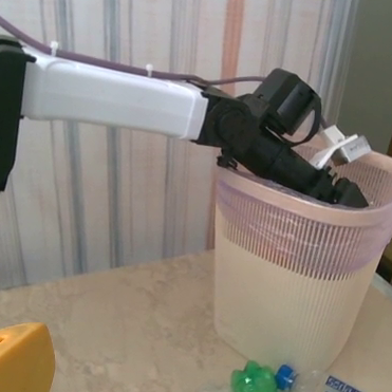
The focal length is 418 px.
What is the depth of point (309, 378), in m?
0.560
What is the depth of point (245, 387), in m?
0.536
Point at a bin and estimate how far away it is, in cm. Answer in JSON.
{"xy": [309, 259], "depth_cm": 50.8}
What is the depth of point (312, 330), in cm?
56.0
